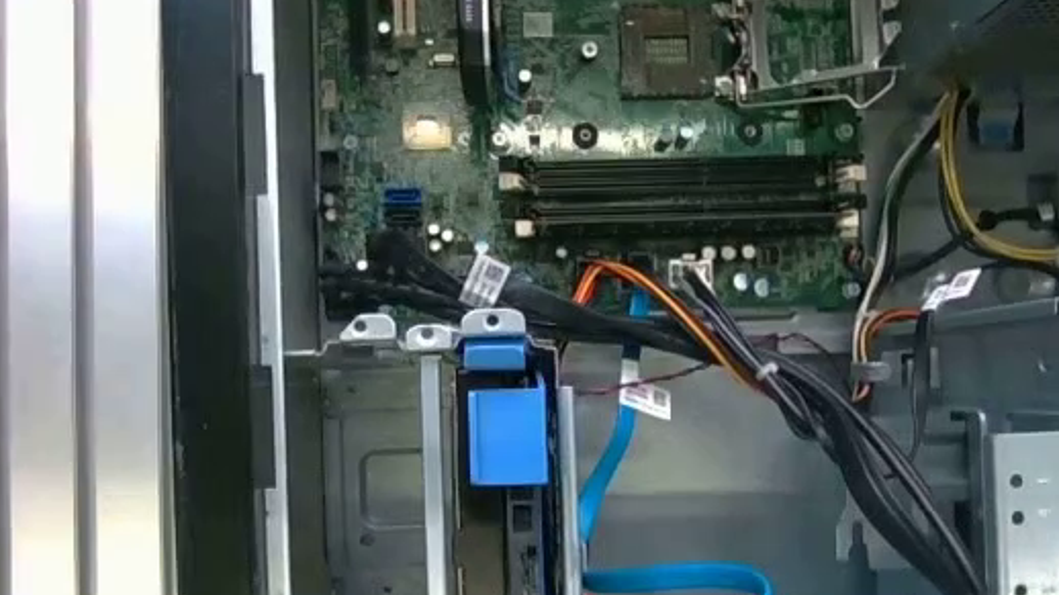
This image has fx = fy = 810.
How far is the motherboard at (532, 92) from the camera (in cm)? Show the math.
True span ~ 24.2 cm
Edges: (317, 92), (861, 92)
Span in pixels = 861 - 317 = 544 px
Depth = focal length * true span / span in pixels = 810 * 24.2 / 544 = 36.0 cm
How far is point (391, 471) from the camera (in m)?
0.379
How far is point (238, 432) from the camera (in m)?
0.205
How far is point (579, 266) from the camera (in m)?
0.347
